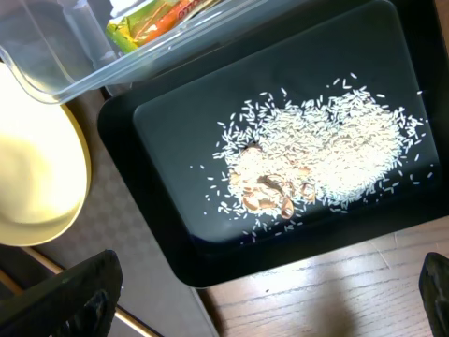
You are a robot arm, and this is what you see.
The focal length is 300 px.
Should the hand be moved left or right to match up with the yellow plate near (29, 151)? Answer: left
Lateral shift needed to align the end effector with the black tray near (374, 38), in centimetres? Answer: right 8.6 centimetres
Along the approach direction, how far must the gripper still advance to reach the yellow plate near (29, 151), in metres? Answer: 0.209 metres
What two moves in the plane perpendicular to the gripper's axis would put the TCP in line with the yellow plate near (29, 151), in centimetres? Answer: left 24.0 centimetres; down 4.0 centimetres
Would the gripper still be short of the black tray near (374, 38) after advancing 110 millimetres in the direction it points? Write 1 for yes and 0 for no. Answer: 1
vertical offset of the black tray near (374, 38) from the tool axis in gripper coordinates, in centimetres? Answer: up 6.4 centimetres
